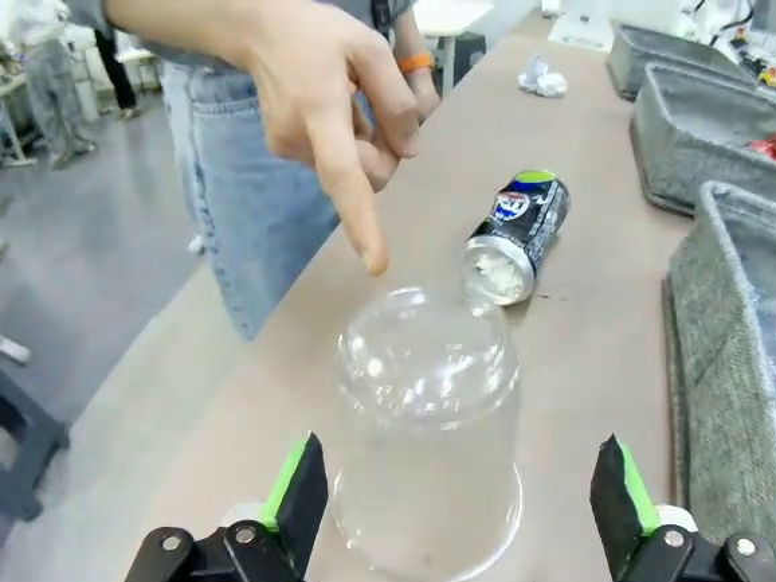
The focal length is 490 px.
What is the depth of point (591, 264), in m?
0.39
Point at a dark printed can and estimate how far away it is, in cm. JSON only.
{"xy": [505, 252], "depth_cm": 31.6}
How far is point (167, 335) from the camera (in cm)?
155.6
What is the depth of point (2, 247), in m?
2.03
